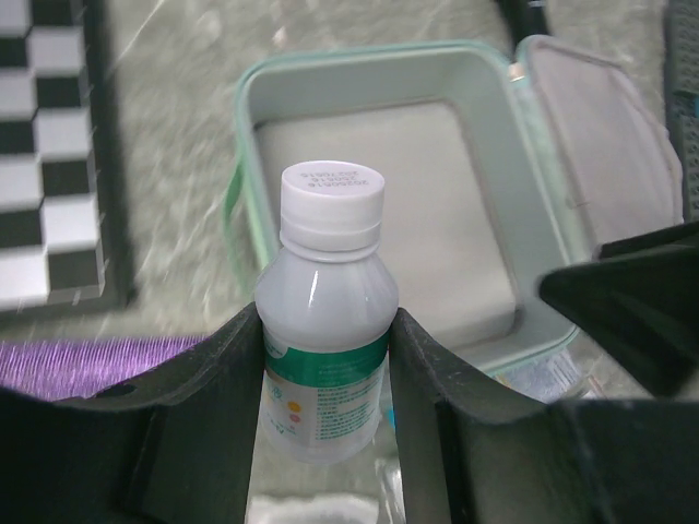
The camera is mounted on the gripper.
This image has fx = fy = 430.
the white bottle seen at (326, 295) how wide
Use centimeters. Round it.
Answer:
Somewhere near 4 centimeters.
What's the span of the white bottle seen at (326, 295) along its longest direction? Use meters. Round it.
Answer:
My estimate is 0.10 meters.
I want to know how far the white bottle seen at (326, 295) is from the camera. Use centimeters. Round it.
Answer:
That's 12 centimeters.
